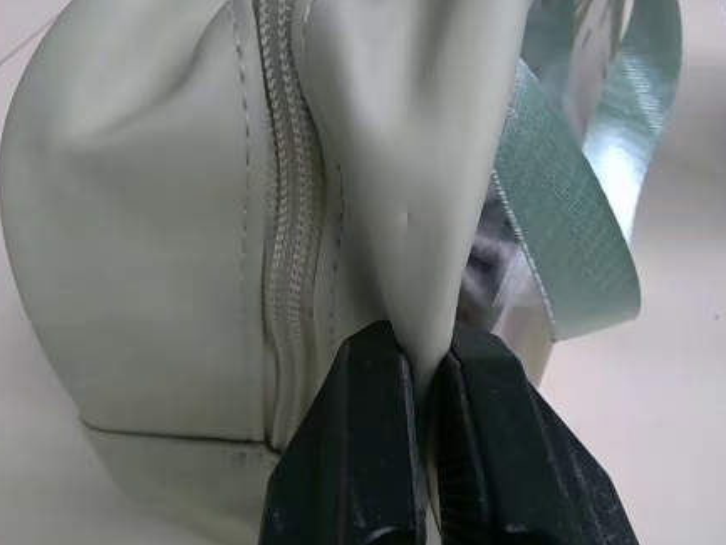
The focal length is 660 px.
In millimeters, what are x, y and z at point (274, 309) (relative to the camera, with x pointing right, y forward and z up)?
(-14, 103, -6)

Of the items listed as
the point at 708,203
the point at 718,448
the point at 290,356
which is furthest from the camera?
the point at 708,203

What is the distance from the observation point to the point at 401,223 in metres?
0.082

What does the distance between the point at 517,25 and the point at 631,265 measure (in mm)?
56

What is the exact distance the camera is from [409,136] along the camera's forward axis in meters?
0.083

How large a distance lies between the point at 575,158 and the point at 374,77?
0.046 metres

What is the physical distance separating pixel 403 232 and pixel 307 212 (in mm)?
19

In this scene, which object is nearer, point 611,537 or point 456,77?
point 611,537

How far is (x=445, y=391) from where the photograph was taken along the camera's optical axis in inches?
3.00

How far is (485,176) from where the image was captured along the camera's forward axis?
85 millimetres

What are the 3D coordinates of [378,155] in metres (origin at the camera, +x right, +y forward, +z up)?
(0.002, 0.083, 0.015)

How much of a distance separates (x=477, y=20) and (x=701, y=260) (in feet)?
0.708

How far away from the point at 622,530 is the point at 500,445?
0.014m

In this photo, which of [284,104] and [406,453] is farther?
[284,104]

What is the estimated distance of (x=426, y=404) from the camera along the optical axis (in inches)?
3.16

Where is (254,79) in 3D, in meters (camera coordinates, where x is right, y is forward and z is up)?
(-0.015, 0.093, 0.027)

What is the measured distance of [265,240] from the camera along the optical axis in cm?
10.0

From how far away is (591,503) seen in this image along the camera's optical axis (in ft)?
0.208

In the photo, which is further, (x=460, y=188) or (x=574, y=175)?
(x=574, y=175)

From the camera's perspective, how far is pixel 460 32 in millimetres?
87

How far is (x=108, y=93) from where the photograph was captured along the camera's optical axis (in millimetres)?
105

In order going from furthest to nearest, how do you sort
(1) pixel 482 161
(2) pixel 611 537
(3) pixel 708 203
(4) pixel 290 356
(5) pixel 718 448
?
(3) pixel 708 203
(5) pixel 718 448
(4) pixel 290 356
(1) pixel 482 161
(2) pixel 611 537

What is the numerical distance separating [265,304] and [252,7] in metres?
0.043
